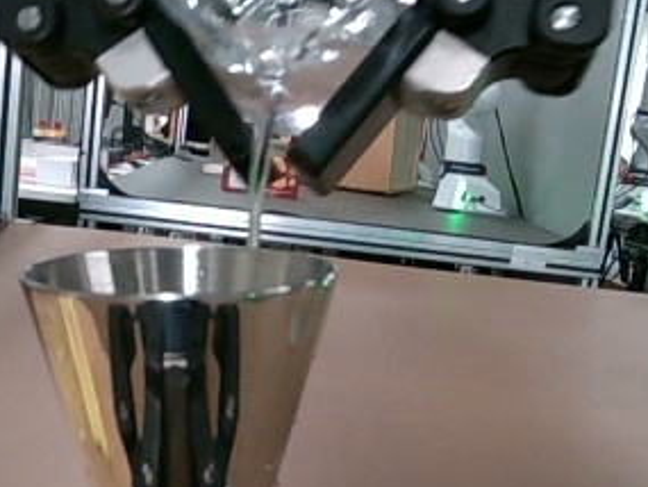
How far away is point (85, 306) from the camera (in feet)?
0.344

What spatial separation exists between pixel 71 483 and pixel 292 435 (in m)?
0.166

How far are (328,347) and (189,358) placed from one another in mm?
733

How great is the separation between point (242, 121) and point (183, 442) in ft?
0.404

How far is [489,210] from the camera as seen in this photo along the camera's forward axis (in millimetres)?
2610

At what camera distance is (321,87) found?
0.214 metres

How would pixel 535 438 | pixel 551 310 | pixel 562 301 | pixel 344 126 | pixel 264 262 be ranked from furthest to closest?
1. pixel 562 301
2. pixel 551 310
3. pixel 535 438
4. pixel 344 126
5. pixel 264 262

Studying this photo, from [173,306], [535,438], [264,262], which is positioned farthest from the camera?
[535,438]

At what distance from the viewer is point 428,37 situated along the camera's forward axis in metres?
0.219

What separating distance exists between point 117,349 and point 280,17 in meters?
0.125

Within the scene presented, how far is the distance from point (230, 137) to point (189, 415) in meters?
0.124

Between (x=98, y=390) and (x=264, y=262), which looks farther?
(x=264, y=262)

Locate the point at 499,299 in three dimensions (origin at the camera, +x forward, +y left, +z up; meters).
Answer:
(1.238, -0.239, -0.078)

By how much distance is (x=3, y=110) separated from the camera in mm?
1348

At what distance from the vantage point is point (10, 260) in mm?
1055

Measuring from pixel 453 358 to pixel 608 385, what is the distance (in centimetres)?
14.0

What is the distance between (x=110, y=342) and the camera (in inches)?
4.13

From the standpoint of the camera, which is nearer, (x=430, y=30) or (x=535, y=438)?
(x=430, y=30)

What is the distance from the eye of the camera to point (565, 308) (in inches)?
48.06

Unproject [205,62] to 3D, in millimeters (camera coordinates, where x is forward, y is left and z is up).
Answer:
(218, 30, 45)

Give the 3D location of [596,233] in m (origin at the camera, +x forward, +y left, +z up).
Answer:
(2.024, -0.603, 0.021)

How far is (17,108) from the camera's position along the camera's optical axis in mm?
1344
